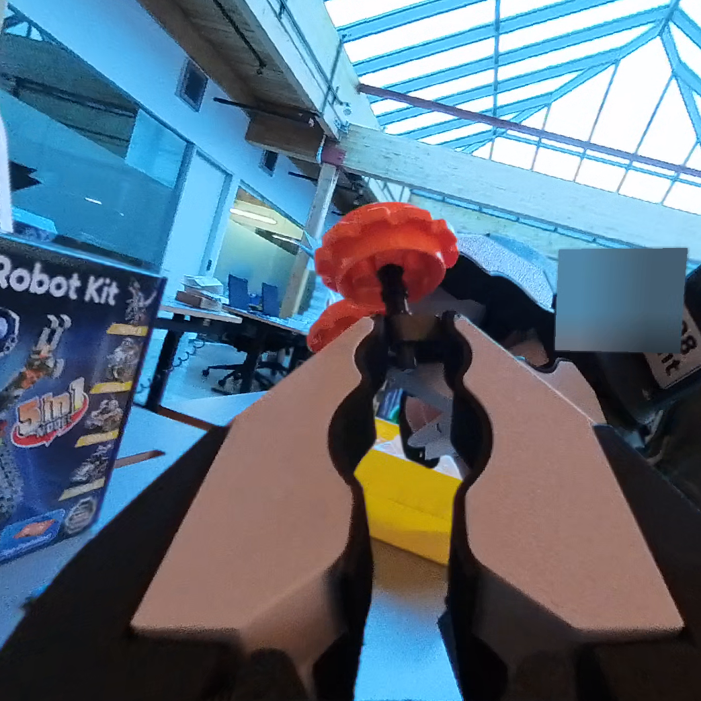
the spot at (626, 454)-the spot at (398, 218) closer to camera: The spot at (626, 454).
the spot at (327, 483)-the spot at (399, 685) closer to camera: The spot at (327, 483).
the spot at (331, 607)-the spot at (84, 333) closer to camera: The spot at (331, 607).
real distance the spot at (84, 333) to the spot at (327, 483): 38cm.
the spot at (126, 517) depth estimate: 8cm.
